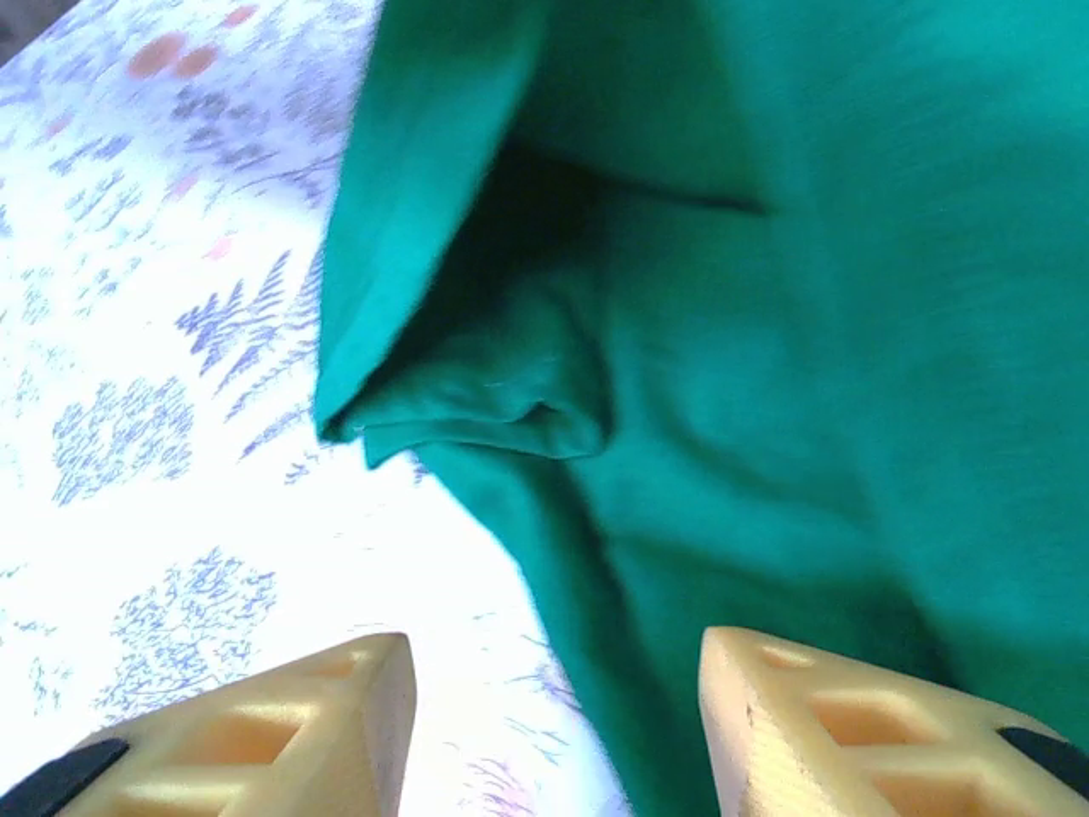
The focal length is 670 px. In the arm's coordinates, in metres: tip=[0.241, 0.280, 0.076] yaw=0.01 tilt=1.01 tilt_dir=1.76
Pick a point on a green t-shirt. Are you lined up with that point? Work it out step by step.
Green t-shirt: at (708, 285)
Where the gripper would land, going straight down: (635, 711)
Offset right in the picture: about 0.031 m
Offset up in the picture: about 0.106 m
Picture right, in the arm's axes = (cos(yaw), sin(yaw)) = (cos(0.01), sin(0.01)) = (1.000, 0.010)
Picture up, in the arm's axes = (-sin(yaw), cos(yaw)) = (-0.010, 1.000)
Move = offset right * picture right + offset up * picture up = 0.031 * (1.000, 0.010) + 0.106 * (-0.010, 1.000) = (0.030, 0.106) m
Target = tip + move = (0.241, 0.280) + (0.030, 0.106) = (0.271, 0.386) m
Length of the move = sqrt(0.030^2 + 0.106^2) = 0.110 m
Lined up (within 0.02 m)? 0.110 >= 0.02, so no
